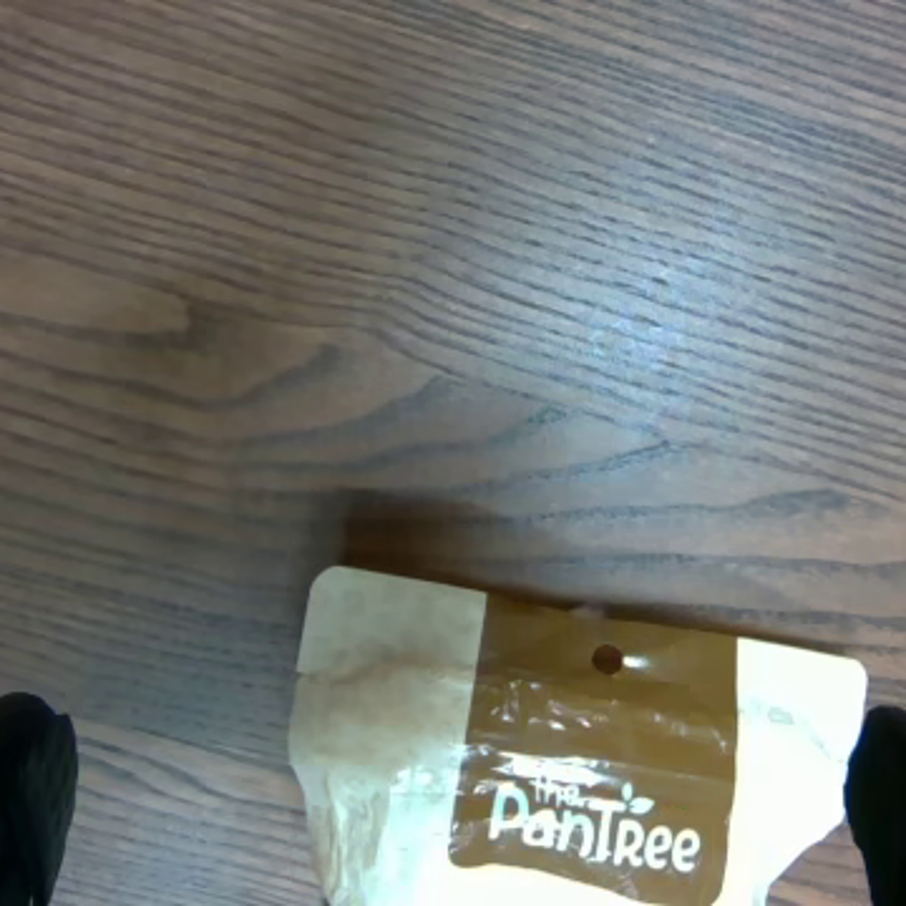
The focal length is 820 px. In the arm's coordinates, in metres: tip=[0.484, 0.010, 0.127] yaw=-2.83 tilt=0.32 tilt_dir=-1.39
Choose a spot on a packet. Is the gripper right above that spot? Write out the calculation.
Packet: pixel (552, 756)
Where the gripper would land: (429, 510)
Offset right in the picture ≈ 0.029 m
Offset up in the picture ≈ -0.053 m
Picture right, in the arm's axes = (cos(yaw), sin(yaw)) = (cos(-2.83), sin(-2.83)) = (-0.952, -0.307)
Picture up, in the arm's axes = (-sin(yaw), cos(yaw)) = (0.307, -0.952)
Move = offset right × picture right + offset up × picture up = 0.029 × (-0.952, -0.307) + (-0.053) × (0.307, -0.952) = (-0.044, 0.042) m
Goal = tip + move = (0.484, 0.010) + (-0.044, 0.042) = (0.440, 0.052) m
Length of the move = √((-0.044)² + 0.042²) = 0.061 m
Lined up (within 0.02 m)? 0.061 ≥ 0.02, so no
